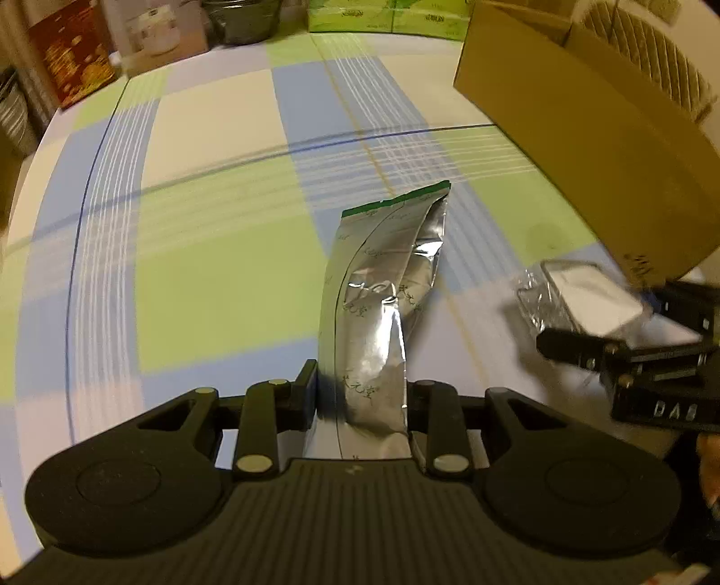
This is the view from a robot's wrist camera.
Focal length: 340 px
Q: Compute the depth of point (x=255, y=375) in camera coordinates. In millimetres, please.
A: Close to 194 millimetres.
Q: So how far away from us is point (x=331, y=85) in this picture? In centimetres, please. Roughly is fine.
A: Close to 34 centimetres.
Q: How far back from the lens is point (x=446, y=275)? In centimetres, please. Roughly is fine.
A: About 24 centimetres from the camera.
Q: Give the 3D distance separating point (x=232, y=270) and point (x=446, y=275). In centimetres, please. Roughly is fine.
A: They're about 15 centimetres apart.
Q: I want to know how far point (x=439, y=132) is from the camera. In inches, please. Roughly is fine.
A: It's 12 inches away.
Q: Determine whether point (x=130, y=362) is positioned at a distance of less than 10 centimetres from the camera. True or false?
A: false
